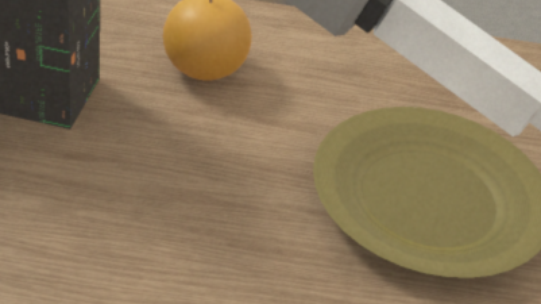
farther of point x=455, y=161 and point x=263, y=11:
point x=263, y=11
measured depth of the plate near x=433, y=192 (cm):
63
point x=526, y=223 depth (cm):
60
distance from point x=526, y=223 to the plate near x=433, y=192 (cm):
6
viewer distance to point x=377, y=91 (cm):
71
